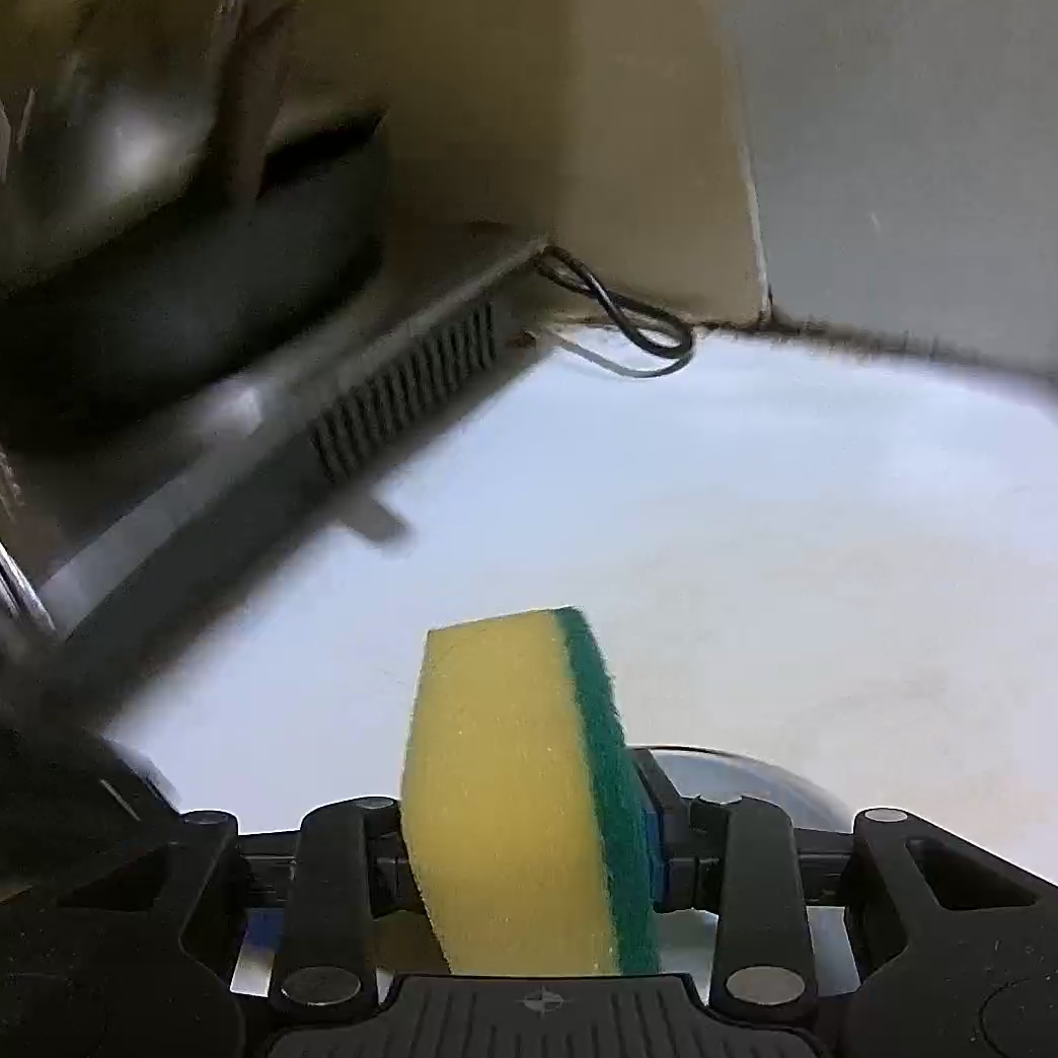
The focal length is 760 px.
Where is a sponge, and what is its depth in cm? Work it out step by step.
Position in the image: (523, 801)
Opposite edges: (402, 807), (640, 787)
Apparent span = sqrt((640 - 402)^2 + (807 - 787)^2) = 239 px
Physical span ≈ 3.0 cm
Distance from the camera = focal length * physical span / apparent span = 760 * 3.0 / 239 = 9.5 cm
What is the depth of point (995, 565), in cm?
26.8
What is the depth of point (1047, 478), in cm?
29.3
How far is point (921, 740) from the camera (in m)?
0.225
